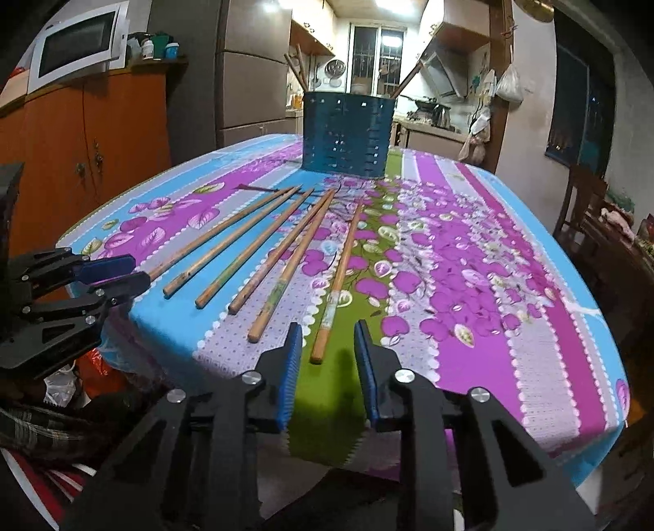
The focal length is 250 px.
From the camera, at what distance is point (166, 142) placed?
80.7 centimetres

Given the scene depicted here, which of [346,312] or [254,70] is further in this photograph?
[254,70]

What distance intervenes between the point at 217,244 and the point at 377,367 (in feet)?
0.590

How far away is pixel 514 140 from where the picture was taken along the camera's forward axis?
3.492ft

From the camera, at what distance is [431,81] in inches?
93.91

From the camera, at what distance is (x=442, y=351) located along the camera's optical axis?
0.140 m

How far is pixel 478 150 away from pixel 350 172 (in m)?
1.378

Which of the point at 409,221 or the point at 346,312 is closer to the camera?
the point at 346,312

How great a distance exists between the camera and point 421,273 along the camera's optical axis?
7.89 inches

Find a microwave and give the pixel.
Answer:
[78, 45]

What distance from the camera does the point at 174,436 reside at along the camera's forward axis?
47mm

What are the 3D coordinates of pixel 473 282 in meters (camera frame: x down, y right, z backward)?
(0.011, 0.127, -0.195)

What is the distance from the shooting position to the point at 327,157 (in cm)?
38.7

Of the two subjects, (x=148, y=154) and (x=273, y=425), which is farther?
(x=148, y=154)

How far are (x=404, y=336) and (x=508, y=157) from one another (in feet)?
5.351

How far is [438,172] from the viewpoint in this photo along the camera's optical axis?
19.64 inches

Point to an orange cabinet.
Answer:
(94, 139)

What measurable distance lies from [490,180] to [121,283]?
76.7 centimetres

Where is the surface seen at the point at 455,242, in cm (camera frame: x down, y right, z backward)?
(-3.0, 13.7, -24.7)
